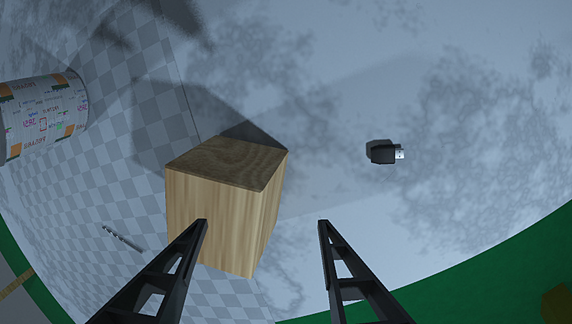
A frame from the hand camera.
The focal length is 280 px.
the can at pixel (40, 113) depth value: 18 cm.
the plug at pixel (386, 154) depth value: 19 cm.
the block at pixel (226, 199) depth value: 15 cm.
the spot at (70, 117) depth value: 22 cm.
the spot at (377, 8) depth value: 17 cm.
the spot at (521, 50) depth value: 15 cm.
